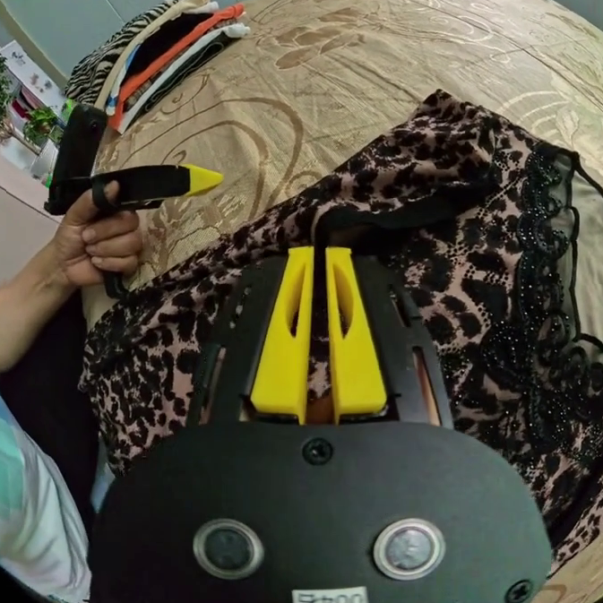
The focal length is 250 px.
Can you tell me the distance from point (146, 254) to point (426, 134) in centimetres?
39.3

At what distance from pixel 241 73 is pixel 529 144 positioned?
53.5cm

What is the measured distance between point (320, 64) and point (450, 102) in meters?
0.25

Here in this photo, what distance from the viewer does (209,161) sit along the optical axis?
321 millimetres

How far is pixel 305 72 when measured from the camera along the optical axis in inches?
12.29

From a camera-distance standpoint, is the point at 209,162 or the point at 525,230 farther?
the point at 209,162

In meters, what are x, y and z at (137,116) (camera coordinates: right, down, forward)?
(-0.449, -0.457, 0.456)

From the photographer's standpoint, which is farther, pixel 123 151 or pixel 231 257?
pixel 123 151

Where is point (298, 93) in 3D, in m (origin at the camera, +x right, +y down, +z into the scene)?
(-0.011, -0.320, 0.302)

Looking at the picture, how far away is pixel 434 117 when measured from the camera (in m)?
0.22

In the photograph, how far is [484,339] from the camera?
0.585 feet

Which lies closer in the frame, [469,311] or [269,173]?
[469,311]

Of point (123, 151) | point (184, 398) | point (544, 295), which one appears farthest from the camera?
point (123, 151)

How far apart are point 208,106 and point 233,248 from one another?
0.35 m

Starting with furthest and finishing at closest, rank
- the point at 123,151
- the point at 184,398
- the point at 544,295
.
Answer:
1. the point at 123,151
2. the point at 184,398
3. the point at 544,295

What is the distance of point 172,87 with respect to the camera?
1.471 ft

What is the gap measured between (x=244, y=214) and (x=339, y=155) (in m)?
0.13

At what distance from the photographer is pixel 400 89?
0.815 feet

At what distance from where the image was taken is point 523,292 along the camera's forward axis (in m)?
0.17

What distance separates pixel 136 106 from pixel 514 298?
0.83m

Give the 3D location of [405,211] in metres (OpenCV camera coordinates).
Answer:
(0.099, -0.084, 0.213)

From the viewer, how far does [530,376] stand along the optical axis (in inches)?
6.40

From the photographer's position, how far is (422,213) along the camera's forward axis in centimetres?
21.0
